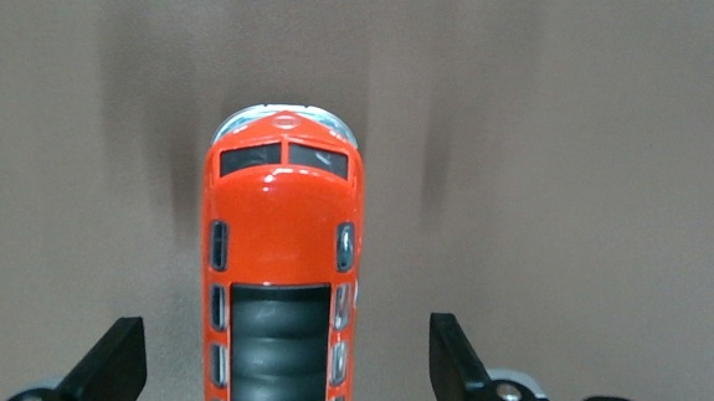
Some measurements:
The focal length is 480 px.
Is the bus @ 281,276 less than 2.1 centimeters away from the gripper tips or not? No.
